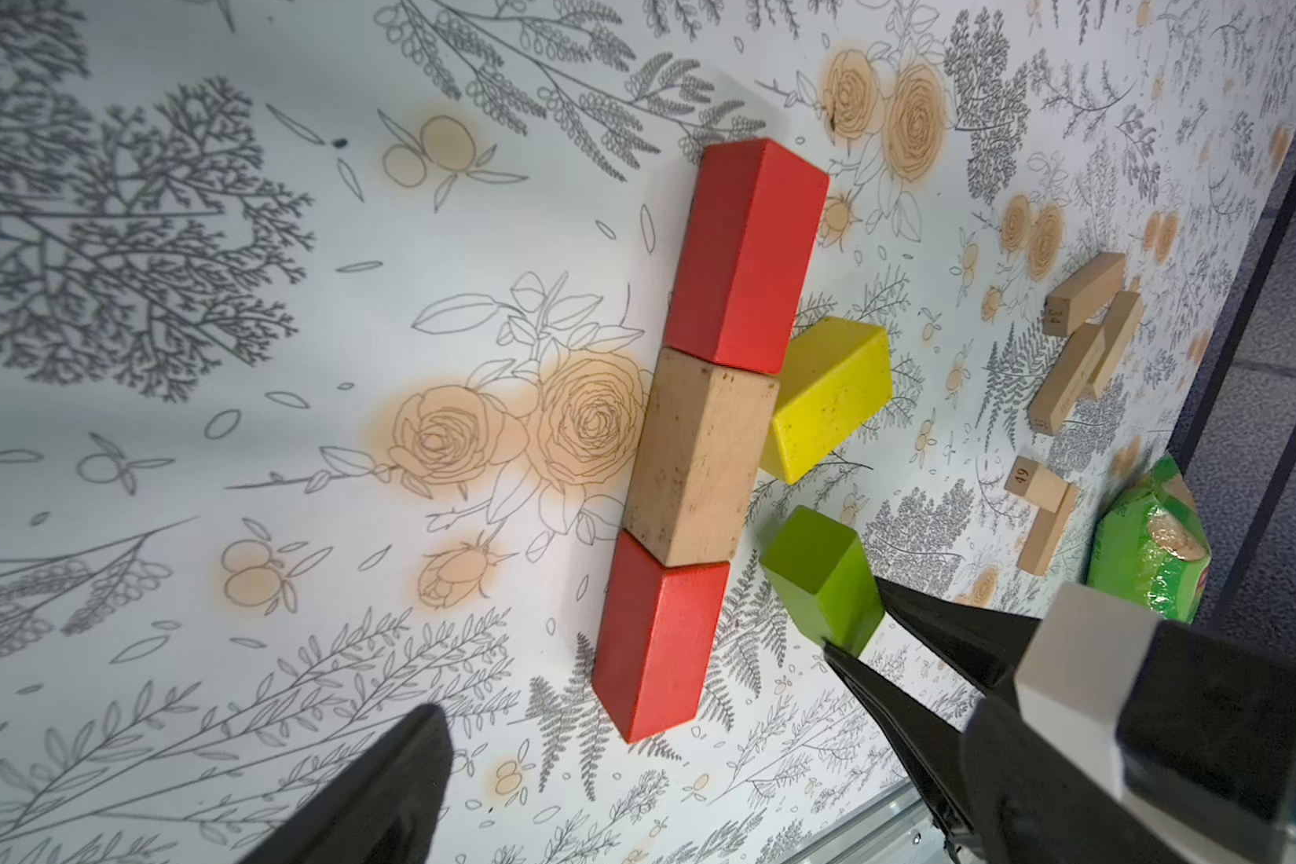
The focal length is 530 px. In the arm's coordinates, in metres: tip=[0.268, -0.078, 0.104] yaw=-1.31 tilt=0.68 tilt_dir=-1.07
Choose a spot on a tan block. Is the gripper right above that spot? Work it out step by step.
Tan block: pixel (709, 401)
Where the gripper would land: (520, 526)
Error right in the picture ≈ 0.047 m
Error up in the picture ≈ 0.036 m
Picture right, in the arm's axes = (cos(yaw), sin(yaw)) = (cos(-1.31), sin(-1.31)) = (0.258, -0.966)
Picture up, in the arm's axes = (-sin(yaw), cos(yaw)) = (0.966, 0.258)
Move = error right × picture right + error up × picture up = 0.047 × (0.258, -0.966) + 0.036 × (0.966, 0.258) = (0.047, -0.036) m
Goal = tip + move = (0.268, -0.078) + (0.047, -0.036) = (0.315, -0.114) m
Length of the move = √(0.047² + (-0.036)²) = 0.059 m
Lined up (within 0.02 m)? 0.059 ≥ 0.02, so no
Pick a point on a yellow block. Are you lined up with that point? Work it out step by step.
Yellow block: pixel (835, 375)
Where the gripper would land: (520, 526)
Error right in the picture ≈ 0.101 m
Error up in the picture ≈ 0.035 m
Picture right, in the arm's axes = (cos(yaw), sin(yaw)) = (cos(-1.31), sin(-1.31)) = (0.258, -0.966)
Picture up, in the arm's axes = (-sin(yaw), cos(yaw)) = (0.966, 0.258)
Move = error right × picture right + error up × picture up = 0.101 × (0.258, -0.966) + 0.035 × (0.966, 0.258) = (0.060, -0.089) m
Goal = tip + move = (0.268, -0.078) + (0.060, -0.089) = (0.328, -0.167) m
Length of the move = √(0.060² + (-0.089)²) = 0.107 m
Lined up (within 0.02 m)? 0.107 ≥ 0.02, so no
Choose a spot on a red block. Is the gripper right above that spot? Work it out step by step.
Red block: pixel (756, 208)
Where the gripper would land: (520, 526)
Error right in the picture ≈ 0.062 m
Error up in the picture ≈ 0.085 m
Picture right, in the arm's axes = (cos(yaw), sin(yaw)) = (cos(-1.31), sin(-1.31)) = (0.258, -0.966)
Picture up, in the arm's axes = (-sin(yaw), cos(yaw)) = (0.966, 0.258)
Move = error right × picture right + error up × picture up = 0.062 × (0.258, -0.966) + 0.085 × (0.966, 0.258) = (0.098, -0.038) m
Goal = tip + move = (0.268, -0.078) + (0.098, -0.038) = (0.366, -0.116) m
Length of the move = √(0.098² + (-0.038)²) = 0.105 m
Lined up (within 0.02 m)? 0.105 ≥ 0.02, so no
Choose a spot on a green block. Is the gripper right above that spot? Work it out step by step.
Green block: pixel (814, 561)
Where the gripper would land: (520, 526)
Error right in the picture ≈ 0.102 m
Error up in the picture ≈ -0.036 m
Picture right, in the arm's axes = (cos(yaw), sin(yaw)) = (cos(-1.31), sin(-1.31)) = (0.258, -0.966)
Picture up, in the arm's axes = (-sin(yaw), cos(yaw)) = (0.966, 0.258)
Move = error right × picture right + error up × picture up = 0.102 × (0.258, -0.966) + (-0.036) × (0.966, 0.258) = (-0.008, -0.108) m
Goal = tip + move = (0.268, -0.078) + (-0.008, -0.108) = (0.260, -0.186) m
Length of the move = √((-0.008)² + (-0.108)²) = 0.108 m
Lined up (within 0.02 m)? 0.108 ≥ 0.02, so no
